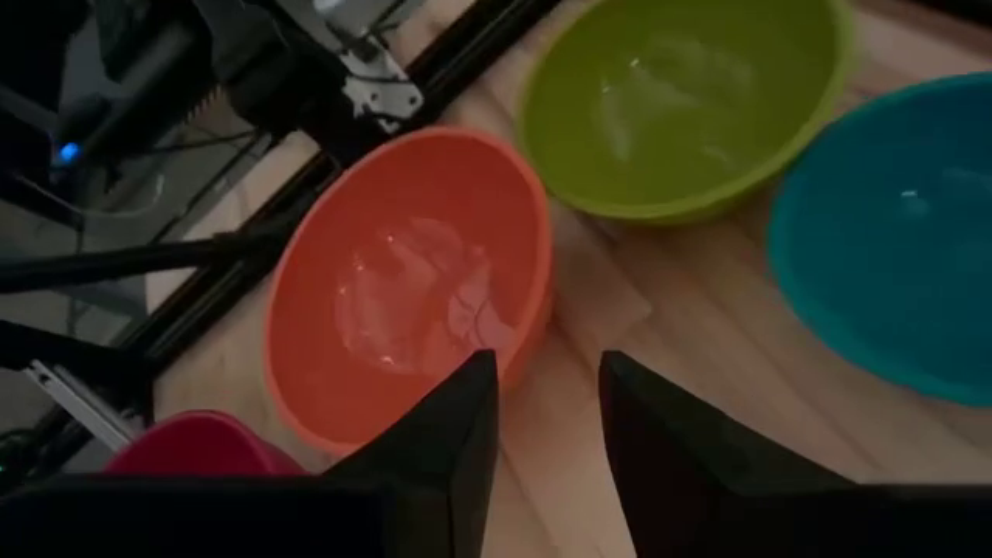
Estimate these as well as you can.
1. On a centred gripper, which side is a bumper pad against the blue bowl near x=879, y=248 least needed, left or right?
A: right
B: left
B
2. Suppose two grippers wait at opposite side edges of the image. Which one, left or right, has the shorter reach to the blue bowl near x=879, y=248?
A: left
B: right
B
